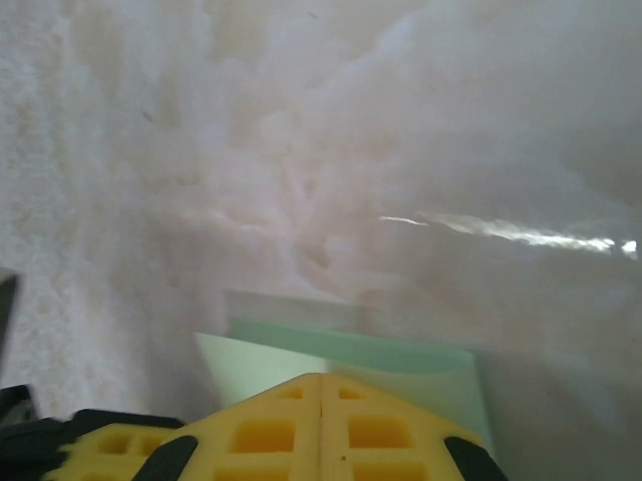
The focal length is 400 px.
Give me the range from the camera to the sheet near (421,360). 9.3 cm.
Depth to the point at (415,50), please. 8.9 cm.
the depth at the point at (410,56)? 9.0 cm.
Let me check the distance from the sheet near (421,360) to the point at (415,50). 7.2 cm.
